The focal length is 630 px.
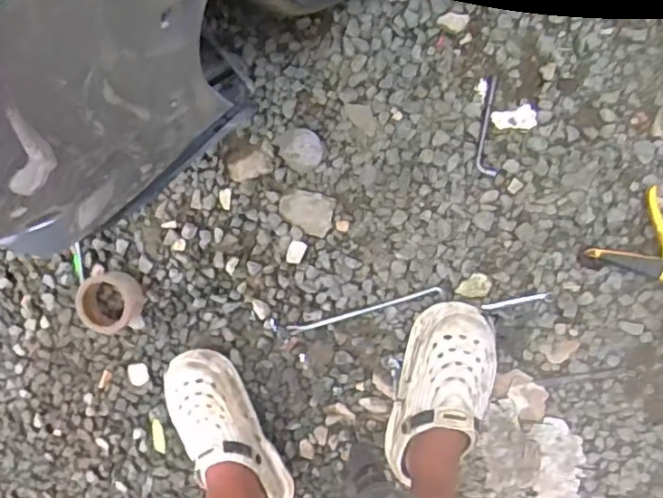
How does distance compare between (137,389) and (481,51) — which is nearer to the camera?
(481,51)

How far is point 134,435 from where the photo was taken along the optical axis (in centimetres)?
106.9

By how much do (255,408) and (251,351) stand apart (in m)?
0.095

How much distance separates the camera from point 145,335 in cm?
105.0

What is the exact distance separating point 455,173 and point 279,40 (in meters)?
0.332

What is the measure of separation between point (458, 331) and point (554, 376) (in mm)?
190

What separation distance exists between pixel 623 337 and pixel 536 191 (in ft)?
0.829

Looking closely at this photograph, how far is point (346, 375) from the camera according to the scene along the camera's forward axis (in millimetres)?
1006

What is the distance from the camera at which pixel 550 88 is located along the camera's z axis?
2.941 ft

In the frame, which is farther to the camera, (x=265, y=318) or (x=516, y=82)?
(x=265, y=318)

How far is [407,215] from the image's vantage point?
37.51 inches

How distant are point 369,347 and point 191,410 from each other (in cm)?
29.2

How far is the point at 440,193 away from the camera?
94.2cm

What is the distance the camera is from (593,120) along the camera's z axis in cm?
89.3

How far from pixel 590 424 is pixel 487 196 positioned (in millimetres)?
381

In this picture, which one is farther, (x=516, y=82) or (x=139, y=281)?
(x=139, y=281)

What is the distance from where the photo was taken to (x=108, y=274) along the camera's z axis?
3.387 ft

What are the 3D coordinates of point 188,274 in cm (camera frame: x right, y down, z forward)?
(-23.2, 4.2, 102.1)

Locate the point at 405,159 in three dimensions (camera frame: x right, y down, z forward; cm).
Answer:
(11.1, -13.4, 94.4)

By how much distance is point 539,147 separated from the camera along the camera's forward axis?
0.908 m

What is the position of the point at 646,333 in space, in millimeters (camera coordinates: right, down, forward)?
(461, 124, 921)
